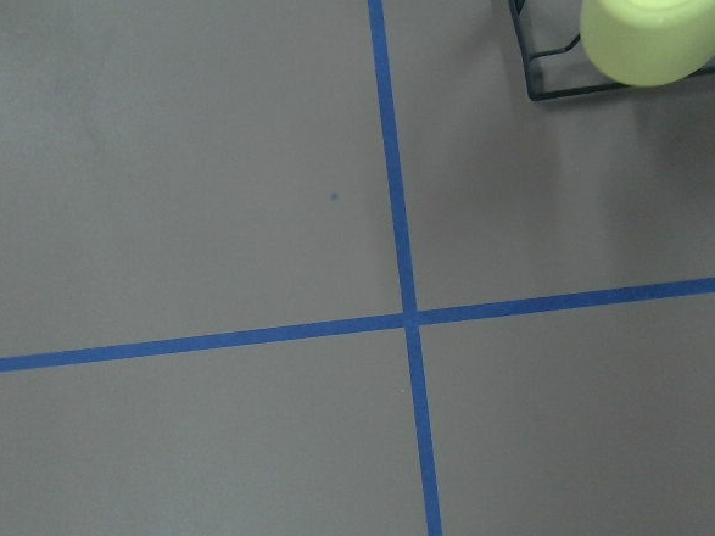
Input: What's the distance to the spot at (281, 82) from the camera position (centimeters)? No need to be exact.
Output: 40 centimeters.
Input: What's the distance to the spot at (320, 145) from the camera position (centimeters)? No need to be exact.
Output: 40 centimeters.
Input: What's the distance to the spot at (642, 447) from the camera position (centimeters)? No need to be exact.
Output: 39 centimeters.
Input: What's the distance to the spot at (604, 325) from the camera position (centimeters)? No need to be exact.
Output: 39 centimeters.
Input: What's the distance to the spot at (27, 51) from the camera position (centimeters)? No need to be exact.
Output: 42 centimeters.
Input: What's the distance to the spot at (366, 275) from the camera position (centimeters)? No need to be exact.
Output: 40 centimeters.
